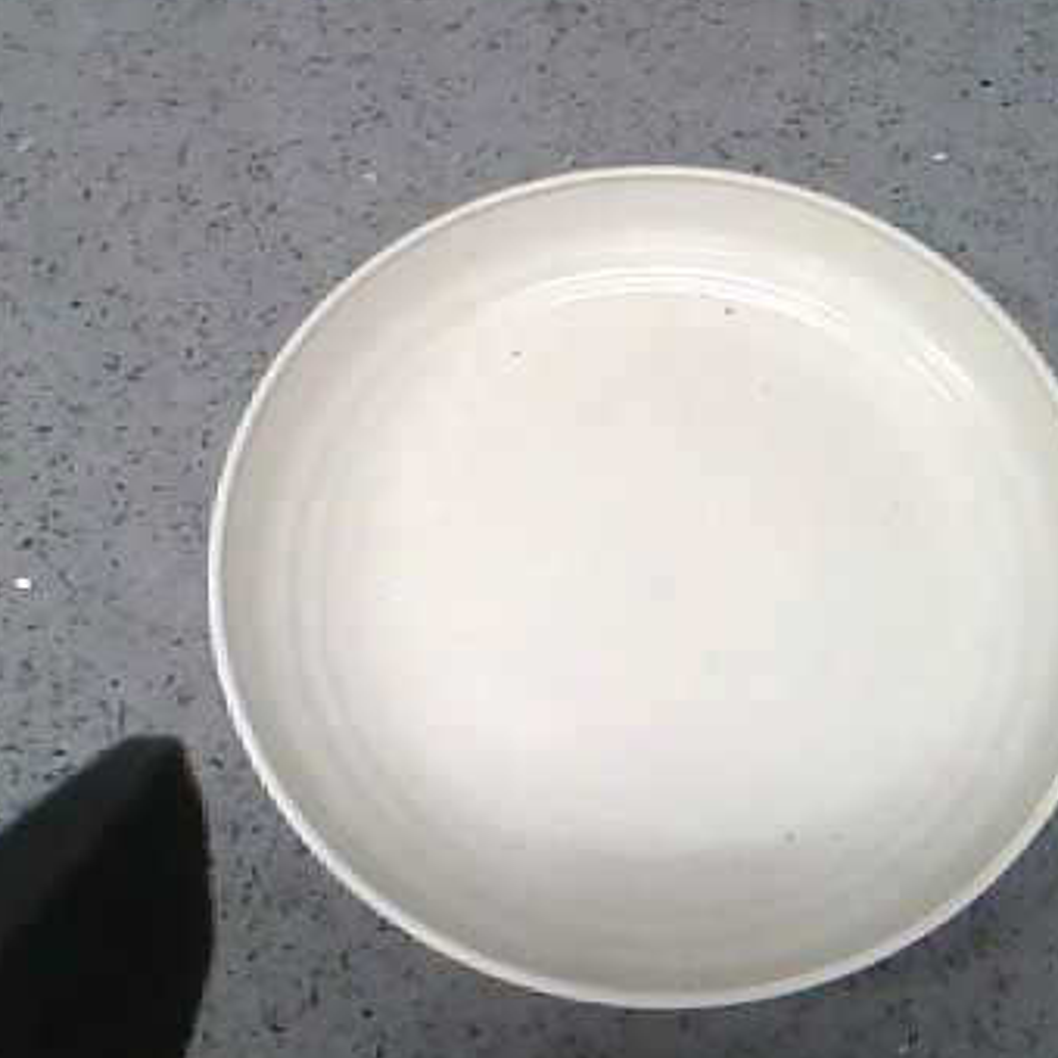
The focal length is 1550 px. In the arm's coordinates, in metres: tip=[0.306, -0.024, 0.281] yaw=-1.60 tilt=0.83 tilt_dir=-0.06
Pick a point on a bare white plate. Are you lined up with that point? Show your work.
Bare white plate: pixel (667, 571)
Going straight down, the gripper lands at: (632, 1046)
Offset right in the image ≈ 0.006 m
Offset up in the image ≈ 0.098 m
Image right, in the arm's axes = (cos(yaw), sin(yaw)) = (cos(-1.60), sin(-1.60)) = (-0.029, -1.000)
Image up, in the arm's axes = (-sin(yaw), cos(yaw)) = (1.000, -0.029)
Move = offset right × image right + offset up × image up = 0.006 × (-0.029, -1.000) + 0.098 × (1.000, -0.029) = (0.098, -0.009) m
Target = tip + move = (0.306, -0.024) + (0.098, -0.009) = (0.404, -0.033) m
Distance to move = √(0.098² + (-0.009)²) = 0.098 m
Lined up (within 0.02 m)? 0.098 ≥ 0.02, so no
